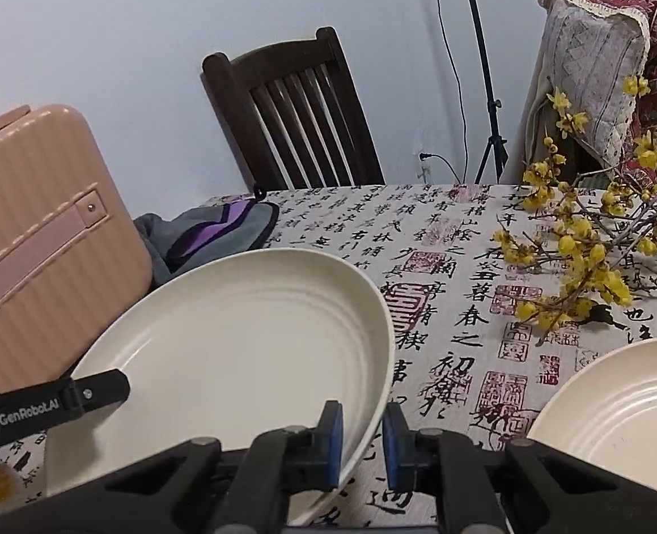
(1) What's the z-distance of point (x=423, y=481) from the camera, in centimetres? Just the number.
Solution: 8.7
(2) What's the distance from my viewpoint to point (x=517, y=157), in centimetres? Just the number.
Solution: 103.4
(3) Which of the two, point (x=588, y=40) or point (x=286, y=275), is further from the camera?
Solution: point (x=588, y=40)
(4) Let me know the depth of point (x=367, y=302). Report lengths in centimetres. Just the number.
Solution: 18.6
